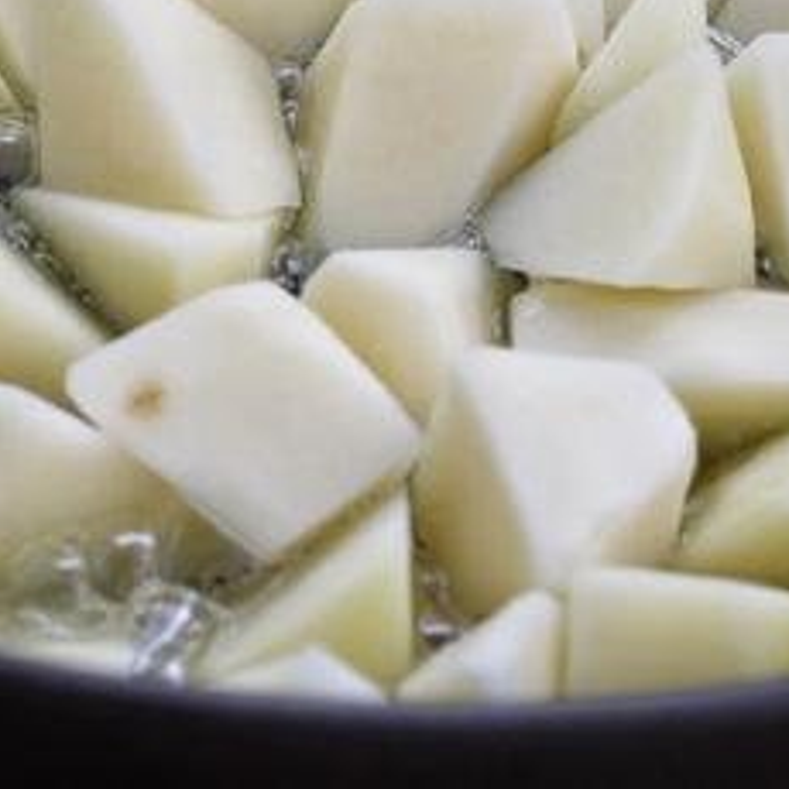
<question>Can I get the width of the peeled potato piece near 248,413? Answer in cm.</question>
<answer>2.6 cm, roughly.</answer>
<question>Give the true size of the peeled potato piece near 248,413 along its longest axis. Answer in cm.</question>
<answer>It measures roughly 3.8 cm.</answer>
